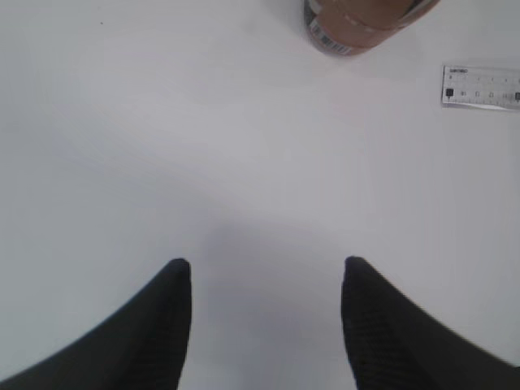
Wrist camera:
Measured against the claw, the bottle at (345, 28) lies right.
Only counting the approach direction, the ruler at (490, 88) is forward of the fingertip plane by 0.18 m.
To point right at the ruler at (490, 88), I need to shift 0.15 m to the right and 0.03 m up.
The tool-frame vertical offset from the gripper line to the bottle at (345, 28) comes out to 0.07 m up.
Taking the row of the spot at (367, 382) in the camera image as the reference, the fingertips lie above it.
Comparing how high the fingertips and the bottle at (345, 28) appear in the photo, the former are lower.
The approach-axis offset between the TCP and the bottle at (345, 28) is 0.12 m.
